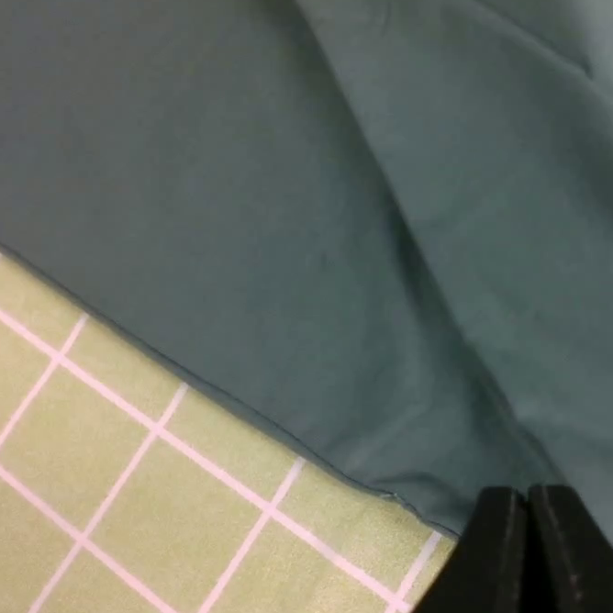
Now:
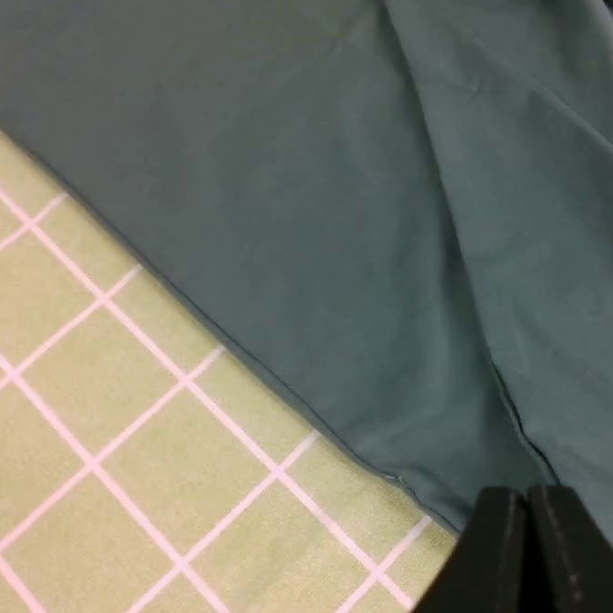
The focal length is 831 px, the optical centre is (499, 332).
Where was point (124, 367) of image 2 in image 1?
[92, 429]
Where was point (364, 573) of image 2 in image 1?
[382, 604]
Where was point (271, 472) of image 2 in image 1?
[263, 511]
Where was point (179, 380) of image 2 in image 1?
[150, 430]
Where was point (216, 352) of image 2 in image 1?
[180, 391]
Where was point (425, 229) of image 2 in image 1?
[373, 202]
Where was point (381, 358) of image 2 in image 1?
[351, 362]
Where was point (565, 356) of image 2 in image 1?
[554, 314]
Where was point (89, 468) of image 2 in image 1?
[79, 544]
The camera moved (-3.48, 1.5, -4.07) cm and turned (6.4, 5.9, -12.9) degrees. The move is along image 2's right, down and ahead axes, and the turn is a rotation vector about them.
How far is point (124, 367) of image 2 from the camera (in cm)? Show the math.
In image 1: (92, 429)
Lens distortion: small
Corrected for the turn = (92, 429) rotated by (-6.4, -5.9, 12.9) degrees = (-50, 421)
Parallax in x = -50 − 124 = -174 px
Pixels from centre = -50 − 499 = -549 px
Depth = (focal length × move right − pixels from centre × move ahead) / parallax = (831 × (-3.48) − (-549) × (-4.07)) / (-174) = (-2891.88 − 2234.43) / (-174) = -5126.31 / (-174) = 29.5 cm
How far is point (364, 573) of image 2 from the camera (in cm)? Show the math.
In image 1: (382, 604)
Lens distortion: small
Corrected for the turn = (382, 604) rotated by (-6.4, -5.9, 12.9) degrees = (213, 673)
Parallax in x = 213 − 364 = -151 px
Pixels from centre = 213 − 499 = -286 px
Depth = (focal length × move right − pixels from centre × move ahead) / parallax = (831 × (-3.48) − (-286) × (-4.07)) / (-151) = (-2891.88 − 1164.02) / (-151) = -4055.9 / (-151) = 26.9 cm
